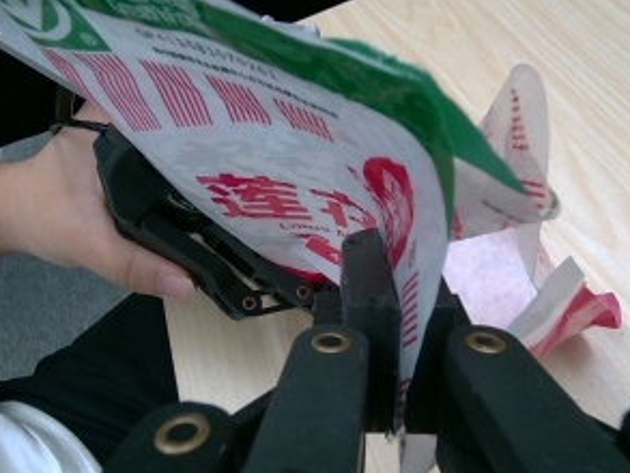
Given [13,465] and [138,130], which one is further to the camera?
[13,465]

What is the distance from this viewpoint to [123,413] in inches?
12.93

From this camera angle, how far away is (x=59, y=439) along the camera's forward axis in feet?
0.947

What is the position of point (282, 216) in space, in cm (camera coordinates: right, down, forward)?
(-0.9, -0.6, 14.1)

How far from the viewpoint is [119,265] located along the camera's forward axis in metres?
0.188

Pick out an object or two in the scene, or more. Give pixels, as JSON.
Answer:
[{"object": "bag", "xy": [295, 175]}]

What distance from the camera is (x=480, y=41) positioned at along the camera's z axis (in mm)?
337

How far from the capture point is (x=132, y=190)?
0.170 meters

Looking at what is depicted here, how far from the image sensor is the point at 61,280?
1125 millimetres

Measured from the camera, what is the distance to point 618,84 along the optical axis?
0.939 ft

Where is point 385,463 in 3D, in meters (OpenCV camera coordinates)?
(0.032, 0.101, 0.206)

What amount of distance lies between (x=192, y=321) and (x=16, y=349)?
0.998 m

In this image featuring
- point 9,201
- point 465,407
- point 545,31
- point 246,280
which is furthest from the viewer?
point 545,31

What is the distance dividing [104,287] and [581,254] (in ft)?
3.470

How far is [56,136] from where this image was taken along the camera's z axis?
0.212 metres

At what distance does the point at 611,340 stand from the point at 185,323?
0.219 m

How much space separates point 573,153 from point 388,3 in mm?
211

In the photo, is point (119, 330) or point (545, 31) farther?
point (119, 330)
